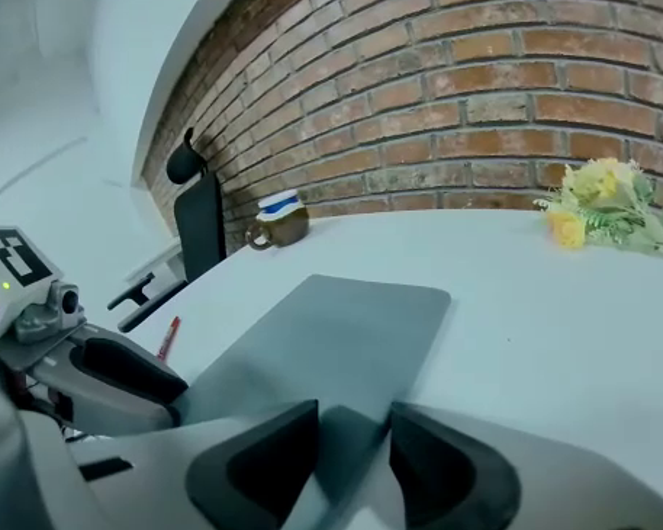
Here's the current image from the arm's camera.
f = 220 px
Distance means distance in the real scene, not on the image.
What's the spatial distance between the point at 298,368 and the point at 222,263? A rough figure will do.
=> 42cm.
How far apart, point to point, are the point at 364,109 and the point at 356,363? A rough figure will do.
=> 52cm.
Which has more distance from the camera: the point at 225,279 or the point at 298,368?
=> The point at 225,279.
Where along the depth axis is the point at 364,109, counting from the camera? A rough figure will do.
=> 44cm.
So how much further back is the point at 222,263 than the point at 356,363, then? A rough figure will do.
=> 36cm.
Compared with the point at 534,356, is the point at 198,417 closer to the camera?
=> No.
